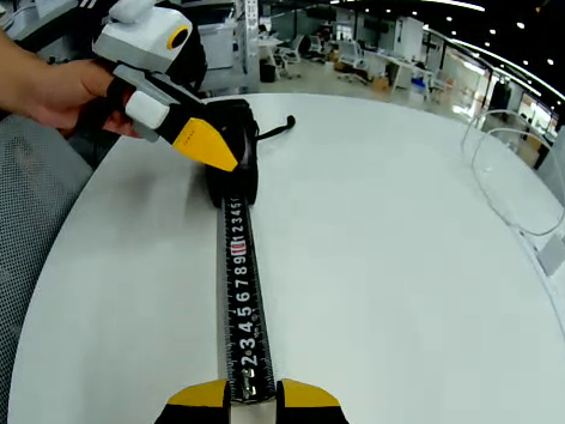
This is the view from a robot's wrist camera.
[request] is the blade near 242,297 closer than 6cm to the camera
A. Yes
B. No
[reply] B
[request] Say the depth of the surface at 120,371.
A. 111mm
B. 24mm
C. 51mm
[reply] A
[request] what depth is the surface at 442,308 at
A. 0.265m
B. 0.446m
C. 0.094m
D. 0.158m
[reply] D
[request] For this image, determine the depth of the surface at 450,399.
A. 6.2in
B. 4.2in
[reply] B
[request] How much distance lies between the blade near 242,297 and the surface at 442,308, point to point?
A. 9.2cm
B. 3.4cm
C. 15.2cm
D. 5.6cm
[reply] C
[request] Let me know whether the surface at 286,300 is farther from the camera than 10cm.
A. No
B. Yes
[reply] B
